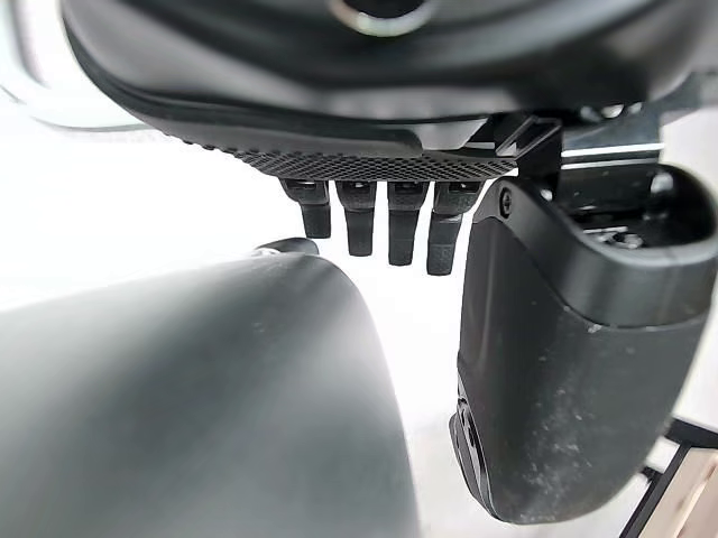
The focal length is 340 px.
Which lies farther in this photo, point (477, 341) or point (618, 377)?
point (477, 341)

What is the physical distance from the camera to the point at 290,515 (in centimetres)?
6.4

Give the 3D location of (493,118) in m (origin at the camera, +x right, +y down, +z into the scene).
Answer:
(0.021, -0.029, 0.062)

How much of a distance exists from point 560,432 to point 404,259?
0.113 meters

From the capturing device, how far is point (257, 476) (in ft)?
0.215

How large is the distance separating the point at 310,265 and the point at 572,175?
0.093 meters

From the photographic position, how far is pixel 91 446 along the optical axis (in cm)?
8.1

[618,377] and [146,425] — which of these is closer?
[618,377]

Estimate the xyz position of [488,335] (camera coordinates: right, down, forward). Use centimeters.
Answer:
(2.6, 1.3, 7.9)

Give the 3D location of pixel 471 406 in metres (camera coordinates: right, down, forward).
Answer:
(0.026, 0.035, 0.094)

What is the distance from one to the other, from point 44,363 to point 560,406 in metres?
0.108

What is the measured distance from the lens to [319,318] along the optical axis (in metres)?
0.099

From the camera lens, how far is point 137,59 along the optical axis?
0.047 metres

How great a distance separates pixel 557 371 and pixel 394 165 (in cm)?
5.6

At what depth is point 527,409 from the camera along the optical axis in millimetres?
71

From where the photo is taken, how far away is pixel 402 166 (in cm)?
8.3

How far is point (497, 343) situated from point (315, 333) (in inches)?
1.84

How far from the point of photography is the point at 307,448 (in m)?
0.071

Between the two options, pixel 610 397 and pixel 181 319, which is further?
pixel 181 319

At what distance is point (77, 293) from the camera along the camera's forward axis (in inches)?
4.22
